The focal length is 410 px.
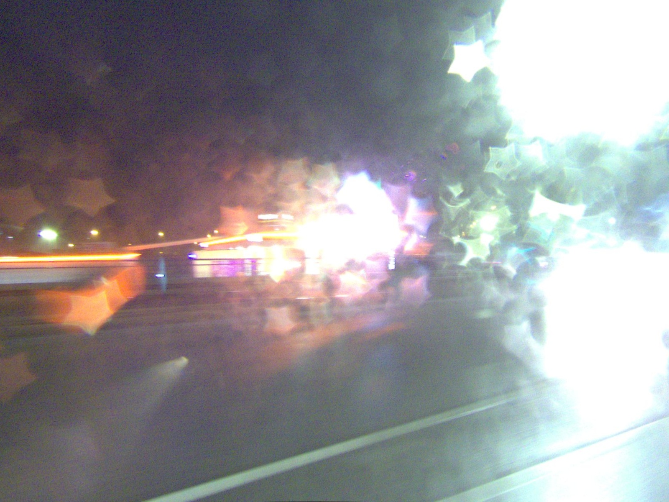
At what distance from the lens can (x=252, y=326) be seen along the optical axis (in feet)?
25.3

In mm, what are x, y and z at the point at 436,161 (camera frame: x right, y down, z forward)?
(3518, -2958, 14436)

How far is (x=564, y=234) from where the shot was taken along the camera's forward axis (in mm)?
59306

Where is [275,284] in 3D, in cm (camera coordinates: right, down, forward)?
(-137, 74, 950)

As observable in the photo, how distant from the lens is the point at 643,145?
19.9m

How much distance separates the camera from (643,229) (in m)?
53.4

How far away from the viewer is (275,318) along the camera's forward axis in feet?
28.1

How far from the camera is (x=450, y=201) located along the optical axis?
50.3 feet

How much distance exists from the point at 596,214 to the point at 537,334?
55.7 feet

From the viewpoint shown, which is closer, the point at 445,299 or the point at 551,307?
the point at 551,307

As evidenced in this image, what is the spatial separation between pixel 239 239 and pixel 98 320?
829 inches

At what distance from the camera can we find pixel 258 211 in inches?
1433

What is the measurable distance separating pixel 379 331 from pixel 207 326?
10.6 feet

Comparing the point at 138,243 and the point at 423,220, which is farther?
the point at 138,243

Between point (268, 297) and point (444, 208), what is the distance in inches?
301

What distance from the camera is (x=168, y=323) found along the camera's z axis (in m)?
7.47

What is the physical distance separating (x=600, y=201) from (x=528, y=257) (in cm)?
440

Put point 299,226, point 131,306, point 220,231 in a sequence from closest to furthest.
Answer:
1. point 131,306
2. point 299,226
3. point 220,231

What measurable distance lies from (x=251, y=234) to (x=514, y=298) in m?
15.3

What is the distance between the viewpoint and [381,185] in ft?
40.6

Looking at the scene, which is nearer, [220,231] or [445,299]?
[445,299]

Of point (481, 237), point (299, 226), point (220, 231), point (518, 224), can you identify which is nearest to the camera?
point (518, 224)

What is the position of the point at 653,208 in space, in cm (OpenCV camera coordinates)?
(2261, -287, 3032)
